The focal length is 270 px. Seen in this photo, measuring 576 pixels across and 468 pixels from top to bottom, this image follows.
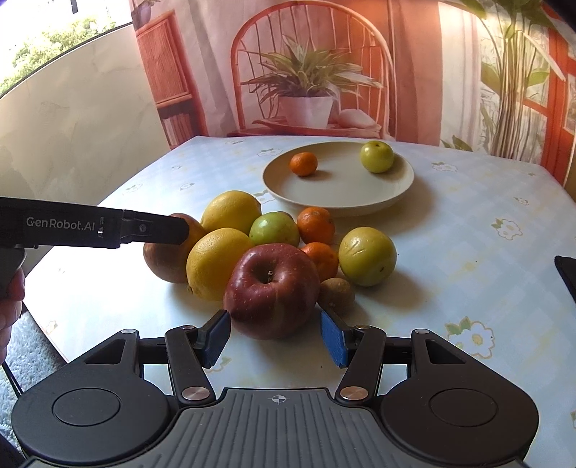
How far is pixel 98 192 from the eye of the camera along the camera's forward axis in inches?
37.43

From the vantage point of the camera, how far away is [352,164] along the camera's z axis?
1.236 ft

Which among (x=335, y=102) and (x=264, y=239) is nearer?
(x=264, y=239)

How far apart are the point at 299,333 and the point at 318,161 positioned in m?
0.29

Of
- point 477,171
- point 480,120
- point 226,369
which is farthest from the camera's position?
point 480,120

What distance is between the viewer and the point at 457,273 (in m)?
0.21

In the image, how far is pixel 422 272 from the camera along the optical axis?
0.22 metres

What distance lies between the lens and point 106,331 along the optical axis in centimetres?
22.0

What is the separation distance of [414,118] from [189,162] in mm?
513

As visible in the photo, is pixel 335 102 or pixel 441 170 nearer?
pixel 441 170

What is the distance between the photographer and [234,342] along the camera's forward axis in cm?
19.7

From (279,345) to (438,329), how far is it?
12.3cm

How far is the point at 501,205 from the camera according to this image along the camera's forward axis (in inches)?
10.43

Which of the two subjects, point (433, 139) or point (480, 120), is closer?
point (480, 120)

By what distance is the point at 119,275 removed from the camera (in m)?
0.28

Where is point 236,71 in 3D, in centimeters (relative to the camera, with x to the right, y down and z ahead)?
(-10.8, -47.3, 58.8)

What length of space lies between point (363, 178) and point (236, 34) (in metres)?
0.52

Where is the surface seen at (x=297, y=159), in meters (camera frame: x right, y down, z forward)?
(0.028, -0.126, 0.355)

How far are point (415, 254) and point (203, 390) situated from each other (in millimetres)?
233

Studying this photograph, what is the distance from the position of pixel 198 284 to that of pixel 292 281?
99 millimetres

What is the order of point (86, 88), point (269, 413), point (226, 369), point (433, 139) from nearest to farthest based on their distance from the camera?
point (269, 413), point (226, 369), point (433, 139), point (86, 88)

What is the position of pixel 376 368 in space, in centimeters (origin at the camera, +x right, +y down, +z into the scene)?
(2.8, 3.3, 6.7)

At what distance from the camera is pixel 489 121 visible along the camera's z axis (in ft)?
1.34
